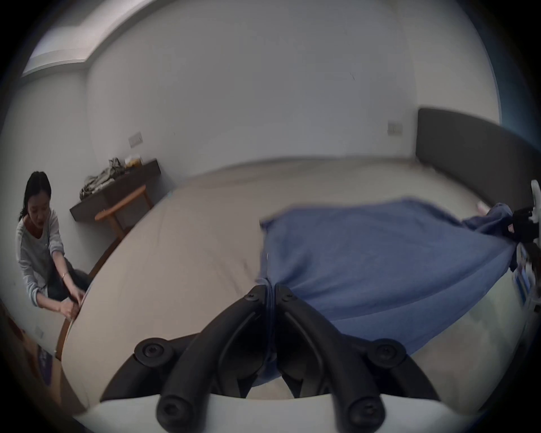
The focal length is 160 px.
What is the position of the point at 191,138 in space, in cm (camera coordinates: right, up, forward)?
(-60.8, 60.2, 103.2)

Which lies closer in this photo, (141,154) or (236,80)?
(236,80)

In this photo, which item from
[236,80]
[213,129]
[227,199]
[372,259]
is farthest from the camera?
[213,129]

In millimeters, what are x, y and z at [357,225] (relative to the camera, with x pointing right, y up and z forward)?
(206, -20, 346)

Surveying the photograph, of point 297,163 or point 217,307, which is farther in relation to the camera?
point 297,163

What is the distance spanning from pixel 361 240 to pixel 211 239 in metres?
0.41

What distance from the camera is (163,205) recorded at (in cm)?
78.3

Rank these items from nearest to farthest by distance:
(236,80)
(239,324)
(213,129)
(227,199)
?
(239,324) < (227,199) < (236,80) < (213,129)

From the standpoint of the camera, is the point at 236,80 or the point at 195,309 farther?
the point at 236,80

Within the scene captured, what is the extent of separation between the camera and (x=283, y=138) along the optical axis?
104.7 centimetres

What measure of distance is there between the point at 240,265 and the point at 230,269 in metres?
0.03

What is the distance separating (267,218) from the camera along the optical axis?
1.684ft

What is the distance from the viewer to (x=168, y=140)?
3.368 feet

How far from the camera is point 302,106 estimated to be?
2.999ft

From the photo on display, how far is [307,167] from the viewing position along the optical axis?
0.91m

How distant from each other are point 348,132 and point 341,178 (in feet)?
1.83

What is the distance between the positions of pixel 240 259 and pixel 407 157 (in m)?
1.51

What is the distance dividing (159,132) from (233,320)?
1.47m

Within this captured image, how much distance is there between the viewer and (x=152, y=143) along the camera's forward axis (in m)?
1.02

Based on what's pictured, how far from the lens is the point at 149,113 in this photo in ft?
2.88

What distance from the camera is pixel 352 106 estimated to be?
87.8 centimetres

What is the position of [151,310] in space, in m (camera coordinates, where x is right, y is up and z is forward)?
(-0.287, -0.223, 0.270)

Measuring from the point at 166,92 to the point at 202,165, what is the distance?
0.69m
